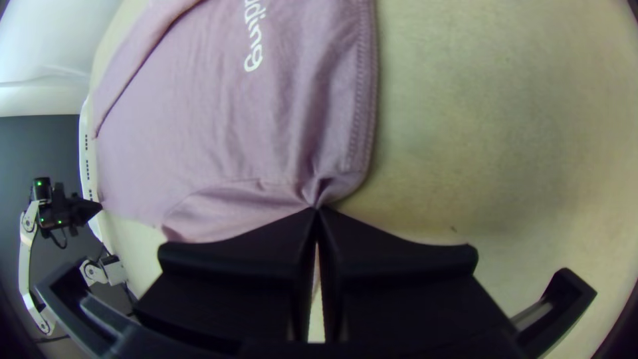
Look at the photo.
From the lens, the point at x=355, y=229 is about 2.6 in away.
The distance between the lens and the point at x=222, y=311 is 1.1 in.
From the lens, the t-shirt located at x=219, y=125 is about 5.3 in away.
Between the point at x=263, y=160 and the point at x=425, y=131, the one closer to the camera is the point at x=425, y=131.
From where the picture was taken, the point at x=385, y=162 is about 3.9 in away.
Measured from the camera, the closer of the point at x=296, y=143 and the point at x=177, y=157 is the point at x=296, y=143.
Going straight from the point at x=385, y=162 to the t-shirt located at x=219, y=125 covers 4.0 in.
